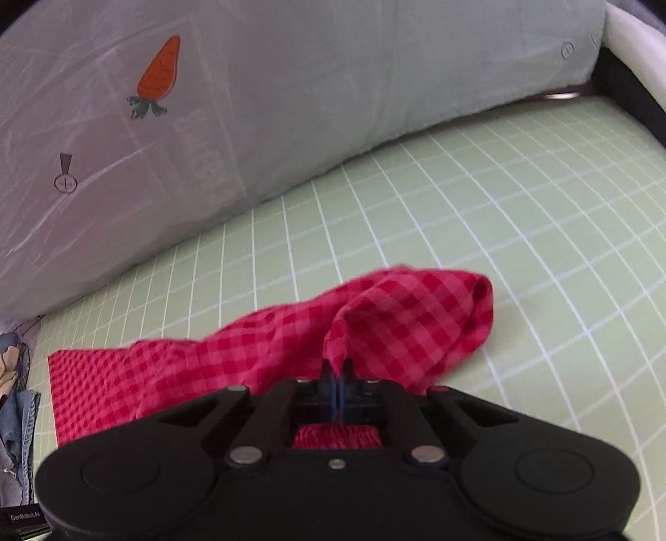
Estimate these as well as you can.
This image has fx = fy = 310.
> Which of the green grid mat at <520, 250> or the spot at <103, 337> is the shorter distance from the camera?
the green grid mat at <520, 250>
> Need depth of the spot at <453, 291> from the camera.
17.0cm
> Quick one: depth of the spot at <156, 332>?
28.5cm
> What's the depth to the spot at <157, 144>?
23.9cm
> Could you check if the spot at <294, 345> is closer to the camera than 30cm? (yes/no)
yes
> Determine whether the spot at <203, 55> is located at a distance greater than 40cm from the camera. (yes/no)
no
